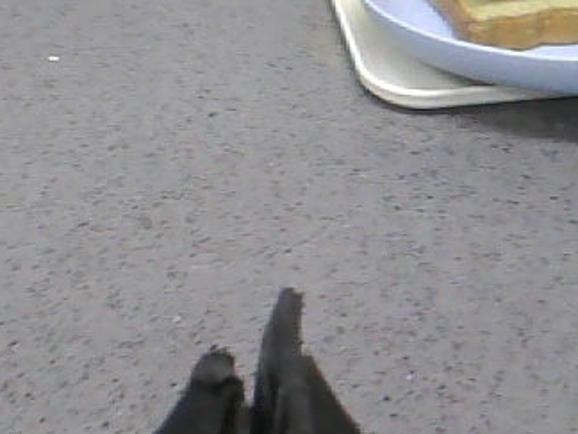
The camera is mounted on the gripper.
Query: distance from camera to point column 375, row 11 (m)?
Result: 0.447 metres
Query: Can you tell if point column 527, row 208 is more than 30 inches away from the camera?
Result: no
